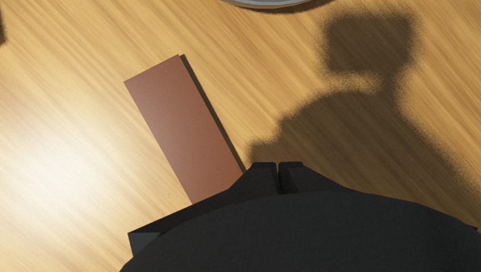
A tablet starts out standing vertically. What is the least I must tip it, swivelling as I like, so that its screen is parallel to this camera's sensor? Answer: 82 deg.
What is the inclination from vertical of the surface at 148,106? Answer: 90 deg.
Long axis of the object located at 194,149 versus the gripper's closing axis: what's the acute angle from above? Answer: 63 deg.
